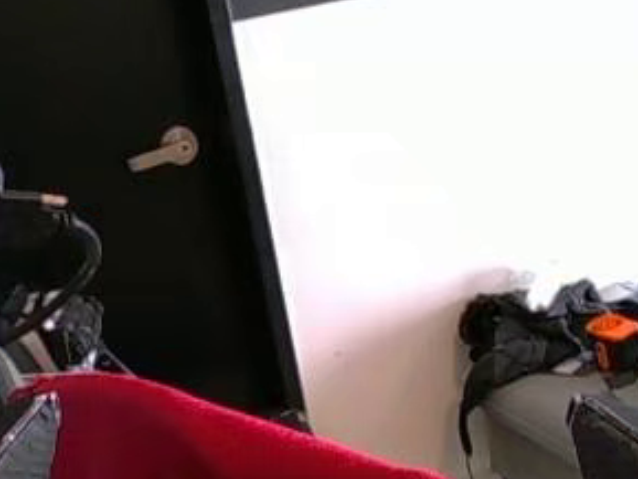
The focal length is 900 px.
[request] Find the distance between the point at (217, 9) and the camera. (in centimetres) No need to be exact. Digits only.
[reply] 135
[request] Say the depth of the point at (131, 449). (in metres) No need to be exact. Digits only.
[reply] 0.11
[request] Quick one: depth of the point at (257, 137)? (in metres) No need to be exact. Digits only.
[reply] 1.45
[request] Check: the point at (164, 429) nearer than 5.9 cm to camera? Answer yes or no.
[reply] No.
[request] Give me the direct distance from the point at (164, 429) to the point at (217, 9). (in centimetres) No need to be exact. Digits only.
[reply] 129
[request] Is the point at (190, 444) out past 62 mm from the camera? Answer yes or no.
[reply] Yes.
